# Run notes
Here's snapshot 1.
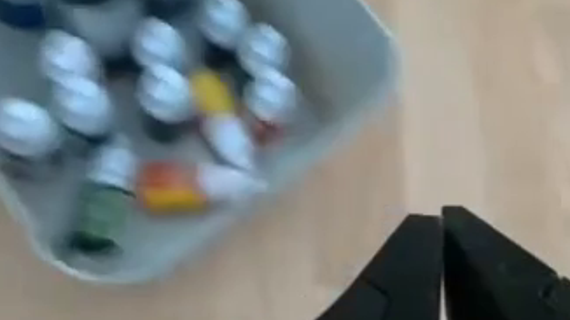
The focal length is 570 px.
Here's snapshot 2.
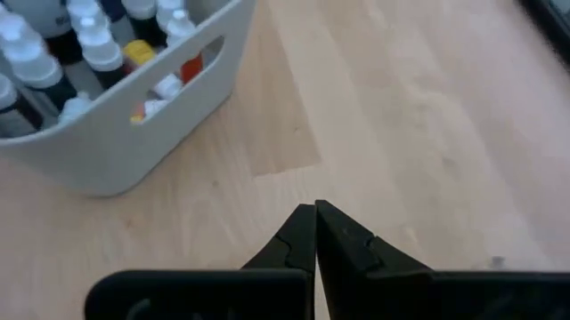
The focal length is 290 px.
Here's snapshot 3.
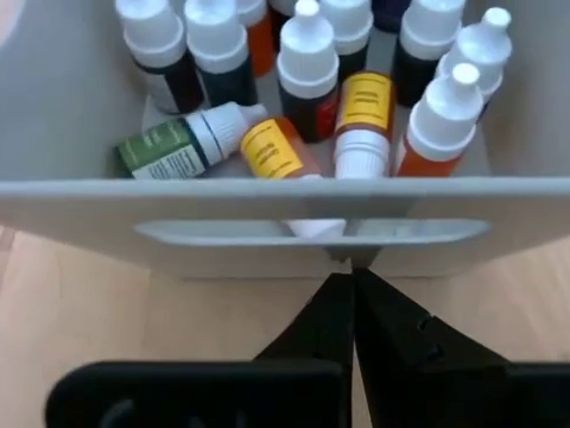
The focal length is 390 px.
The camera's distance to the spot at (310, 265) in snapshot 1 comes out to 10.3 inches.
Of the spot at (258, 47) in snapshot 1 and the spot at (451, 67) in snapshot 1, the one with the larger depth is the spot at (451, 67) in snapshot 1.
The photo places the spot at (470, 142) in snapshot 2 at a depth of 9.0 inches.
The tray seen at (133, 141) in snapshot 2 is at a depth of 5.3 inches.
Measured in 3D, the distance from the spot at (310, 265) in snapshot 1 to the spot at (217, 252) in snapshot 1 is 1.6 inches.
